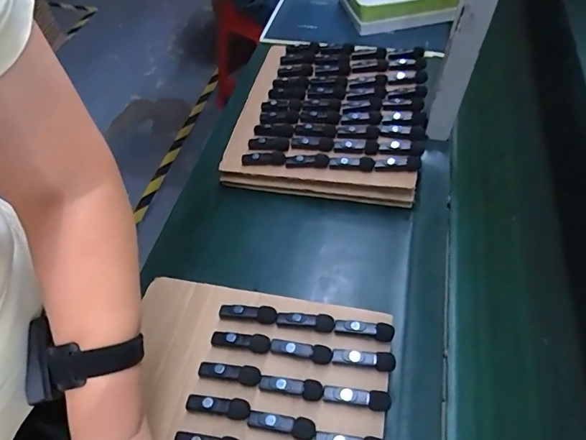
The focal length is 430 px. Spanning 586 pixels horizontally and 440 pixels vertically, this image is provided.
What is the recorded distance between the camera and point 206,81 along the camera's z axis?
2044 millimetres

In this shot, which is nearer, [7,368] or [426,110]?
[7,368]

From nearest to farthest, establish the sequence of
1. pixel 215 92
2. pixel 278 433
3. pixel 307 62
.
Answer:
pixel 278 433
pixel 307 62
pixel 215 92

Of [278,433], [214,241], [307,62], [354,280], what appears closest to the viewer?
[278,433]

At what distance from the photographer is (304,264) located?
0.601m

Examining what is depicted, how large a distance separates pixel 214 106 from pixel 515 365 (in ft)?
5.522

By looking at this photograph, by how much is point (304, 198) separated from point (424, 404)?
33.0cm

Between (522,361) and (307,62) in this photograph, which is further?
(307,62)

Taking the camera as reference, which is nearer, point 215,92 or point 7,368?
point 7,368

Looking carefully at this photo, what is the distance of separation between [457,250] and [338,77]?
0.364 m

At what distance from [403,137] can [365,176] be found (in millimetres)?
89

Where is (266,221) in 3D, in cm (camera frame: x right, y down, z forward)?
(-4.0, 0.2, 66.1)

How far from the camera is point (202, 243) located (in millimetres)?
664

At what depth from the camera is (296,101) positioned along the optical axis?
0.730 metres

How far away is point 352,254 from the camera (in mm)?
606

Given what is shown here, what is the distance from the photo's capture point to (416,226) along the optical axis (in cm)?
62.5

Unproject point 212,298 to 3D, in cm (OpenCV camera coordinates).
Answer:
(-9.6, 9.3, 51.9)

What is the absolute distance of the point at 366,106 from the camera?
2.280 ft

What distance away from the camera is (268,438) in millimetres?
423

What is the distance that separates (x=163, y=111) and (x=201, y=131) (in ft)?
0.641

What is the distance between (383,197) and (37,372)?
0.466 meters

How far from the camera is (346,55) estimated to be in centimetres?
80.7

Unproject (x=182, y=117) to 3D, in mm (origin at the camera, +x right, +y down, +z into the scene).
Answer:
(-496, -458, 1944)
